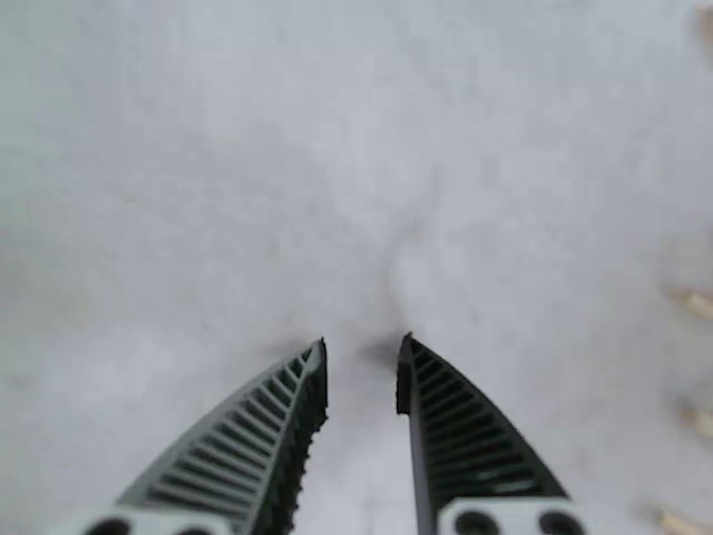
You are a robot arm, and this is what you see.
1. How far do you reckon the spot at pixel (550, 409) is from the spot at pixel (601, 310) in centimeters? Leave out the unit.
2.9
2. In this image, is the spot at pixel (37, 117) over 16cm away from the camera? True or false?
false
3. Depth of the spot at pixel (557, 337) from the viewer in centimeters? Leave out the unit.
12.7
